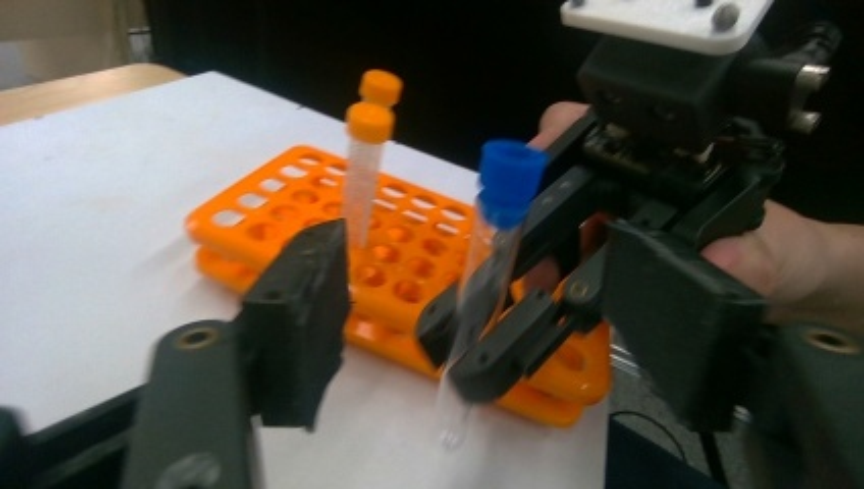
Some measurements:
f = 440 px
<question>Could you tell me whether the orange cap near 369,117 would fit into a gap 4.1 cm wide?</question>
<answer>yes</answer>
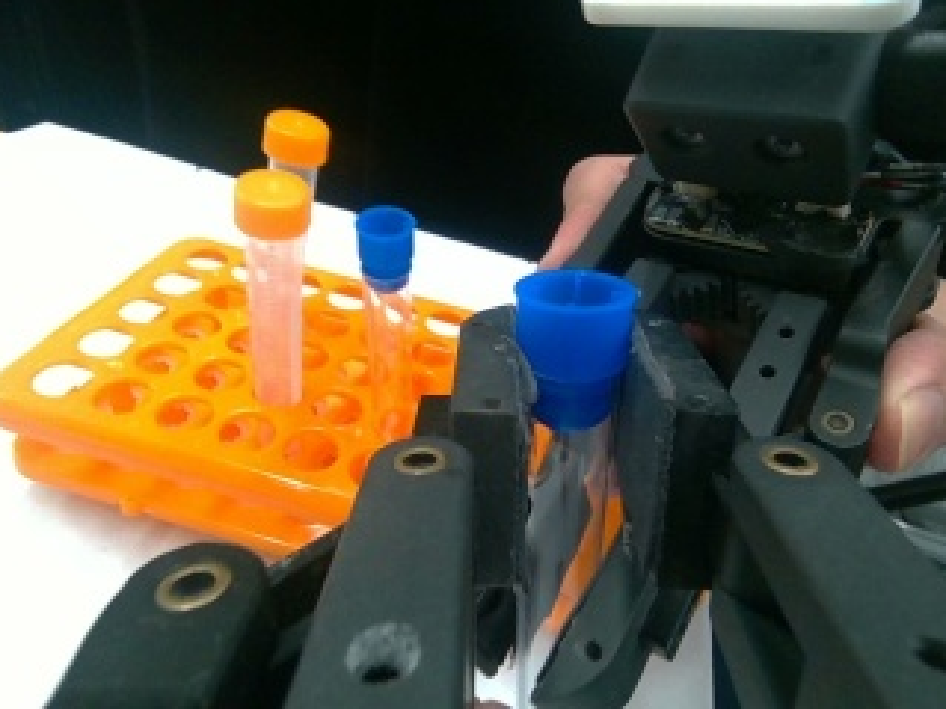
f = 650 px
<question>Could you tell me whether the blue cap near 573,336 would fit into a gap 3 cm wide?</question>
<answer>yes</answer>
